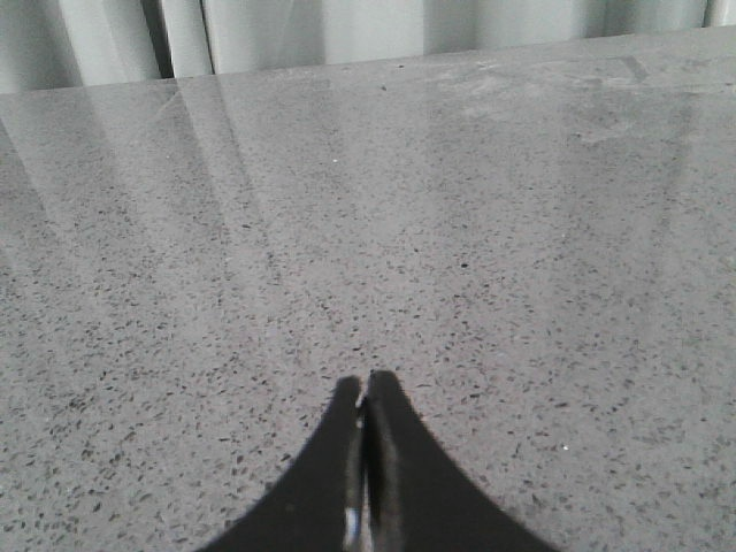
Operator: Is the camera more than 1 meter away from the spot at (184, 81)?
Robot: No
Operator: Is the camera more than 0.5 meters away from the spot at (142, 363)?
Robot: No
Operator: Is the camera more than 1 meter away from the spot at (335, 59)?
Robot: No
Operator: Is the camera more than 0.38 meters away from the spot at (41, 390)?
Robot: No
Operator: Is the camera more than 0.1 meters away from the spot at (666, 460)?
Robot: Yes
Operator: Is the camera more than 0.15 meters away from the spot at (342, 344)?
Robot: Yes
